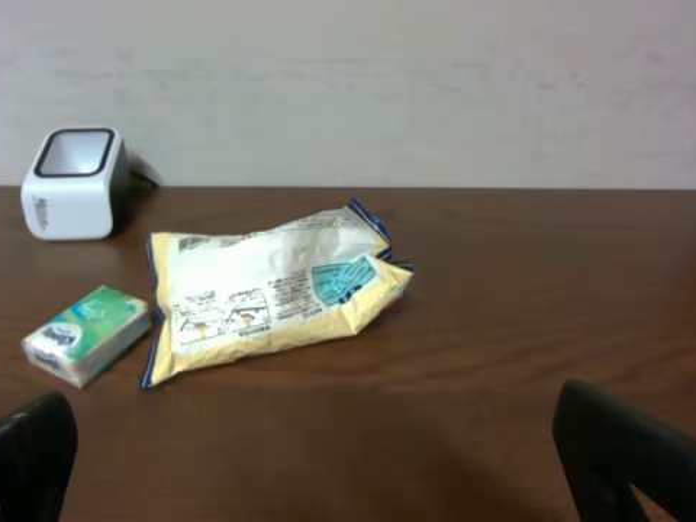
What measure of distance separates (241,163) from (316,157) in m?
0.095

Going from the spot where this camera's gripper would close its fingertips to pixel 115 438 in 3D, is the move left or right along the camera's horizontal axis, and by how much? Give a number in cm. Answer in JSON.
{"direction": "left", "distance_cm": 13.1}

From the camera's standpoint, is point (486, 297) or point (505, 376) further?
point (486, 297)

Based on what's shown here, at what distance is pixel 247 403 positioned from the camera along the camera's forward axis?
0.299 m

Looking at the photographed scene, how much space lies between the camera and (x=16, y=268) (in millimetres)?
417

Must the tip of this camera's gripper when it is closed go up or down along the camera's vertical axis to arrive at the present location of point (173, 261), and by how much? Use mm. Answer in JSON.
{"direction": "up", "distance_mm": 34}

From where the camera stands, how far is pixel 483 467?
0.271 metres

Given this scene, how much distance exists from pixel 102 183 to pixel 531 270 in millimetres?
422

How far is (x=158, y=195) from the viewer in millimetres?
568

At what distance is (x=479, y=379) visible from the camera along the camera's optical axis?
330mm

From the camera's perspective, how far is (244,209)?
1.773ft

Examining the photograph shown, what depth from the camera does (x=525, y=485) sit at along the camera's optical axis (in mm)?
264

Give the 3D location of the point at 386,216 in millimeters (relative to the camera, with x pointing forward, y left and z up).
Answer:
(538, -42, 50)

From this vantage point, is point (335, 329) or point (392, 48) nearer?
point (335, 329)

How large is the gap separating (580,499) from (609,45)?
0.580 metres

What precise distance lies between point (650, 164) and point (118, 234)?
25.12 inches

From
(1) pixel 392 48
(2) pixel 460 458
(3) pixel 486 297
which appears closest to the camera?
(2) pixel 460 458

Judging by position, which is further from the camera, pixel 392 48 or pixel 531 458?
pixel 392 48

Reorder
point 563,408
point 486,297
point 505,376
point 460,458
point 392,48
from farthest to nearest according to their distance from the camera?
point 392,48 > point 486,297 > point 505,376 > point 460,458 > point 563,408

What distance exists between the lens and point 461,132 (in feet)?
1.896

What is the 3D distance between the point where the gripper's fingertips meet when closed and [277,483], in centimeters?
18.4

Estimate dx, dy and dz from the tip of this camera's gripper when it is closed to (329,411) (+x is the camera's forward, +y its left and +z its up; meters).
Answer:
(0.204, 0.003, -0.061)

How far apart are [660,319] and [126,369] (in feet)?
1.355

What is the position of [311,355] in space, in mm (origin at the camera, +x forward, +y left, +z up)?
(340, 27, -69)

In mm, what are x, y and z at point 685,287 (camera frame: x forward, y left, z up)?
(438, -295, -23)

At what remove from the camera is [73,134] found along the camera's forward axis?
1.608 feet

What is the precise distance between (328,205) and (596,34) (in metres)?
0.345
